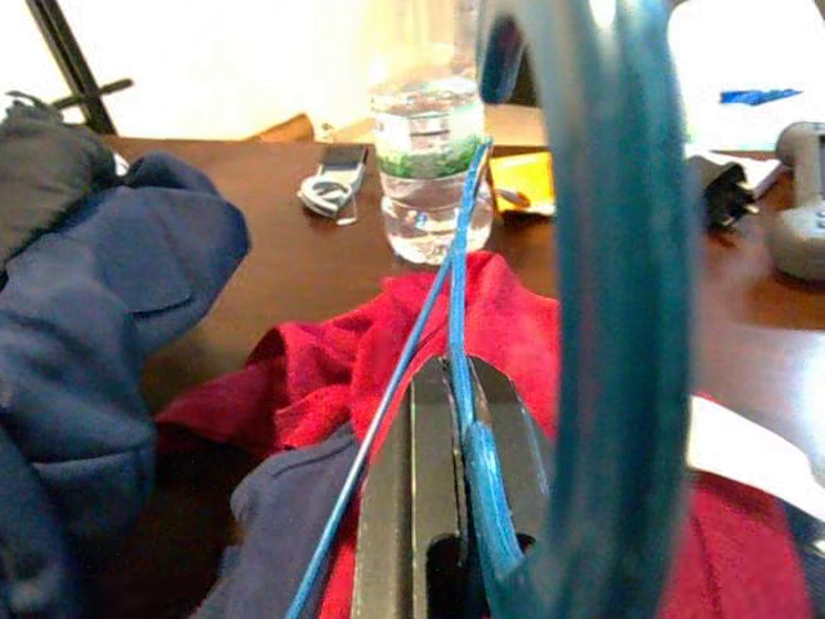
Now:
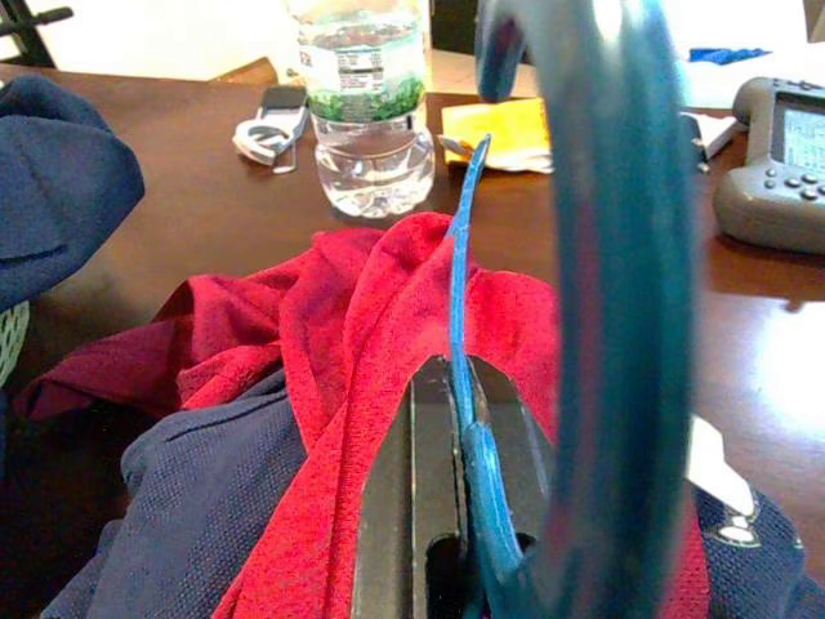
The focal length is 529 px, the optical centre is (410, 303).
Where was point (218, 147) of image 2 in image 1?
[284, 202]
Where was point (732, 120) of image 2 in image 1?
[776, 163]
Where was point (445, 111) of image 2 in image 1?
[494, 161]
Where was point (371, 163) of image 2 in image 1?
[434, 214]
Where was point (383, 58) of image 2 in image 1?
[450, 122]
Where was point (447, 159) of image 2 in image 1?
[502, 208]
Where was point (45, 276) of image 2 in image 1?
[179, 324]
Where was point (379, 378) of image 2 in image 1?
hidden
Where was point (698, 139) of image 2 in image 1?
[743, 183]
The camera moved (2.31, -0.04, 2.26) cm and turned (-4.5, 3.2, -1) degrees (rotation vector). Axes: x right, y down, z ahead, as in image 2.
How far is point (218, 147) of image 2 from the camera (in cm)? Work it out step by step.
In image 1: (284, 202)
Lens distortion: small
With the camera's turn undone = (284, 202) rotated by (4.5, -3.2, 1) degrees = (252, 154)
Disparity in x = 252 - 218 = 34 px
Pixels from centre = 252 - 410 = -158 px
Depth = (focal length * move right - pixels from centre * move ahead) / disparity = (529 * 2.31 - (-158) * 2.26) / 34 = (1221.99 - (-357.08)) / 34 = 1579.07 / 34 = 46.4 cm
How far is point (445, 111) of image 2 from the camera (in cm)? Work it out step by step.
In image 1: (494, 161)
Lens distortion: small
With the camera's turn undone = (494, 161) rotated by (4.5, -3.2, 1) degrees = (468, 118)
Disparity in x = 468 - 445 = 23 px
Pixels from centre = 468 - 410 = 58 px
Depth = (focal length * move right - pixels from centre * move ahead) / disparity = (529 * 2.31 - 58 * 2.26) / 23 = (1221.99 - 131.08) / 23 = 1090.91 / 23 = 47.4 cm
